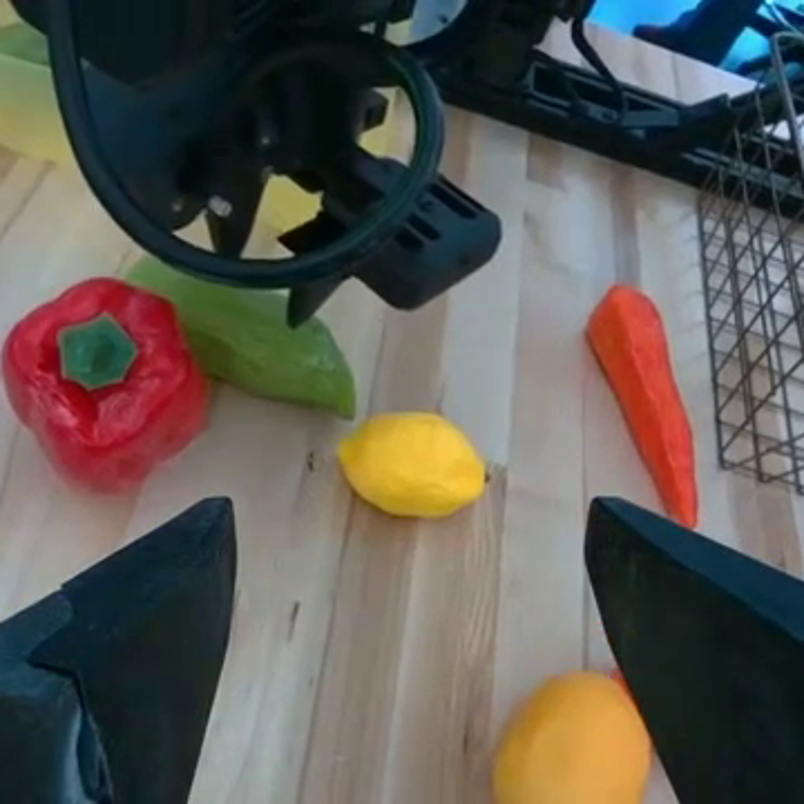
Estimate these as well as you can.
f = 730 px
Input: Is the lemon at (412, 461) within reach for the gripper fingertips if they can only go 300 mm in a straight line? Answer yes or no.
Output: Yes
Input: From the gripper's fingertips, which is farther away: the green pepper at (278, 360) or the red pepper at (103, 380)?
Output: green pepper
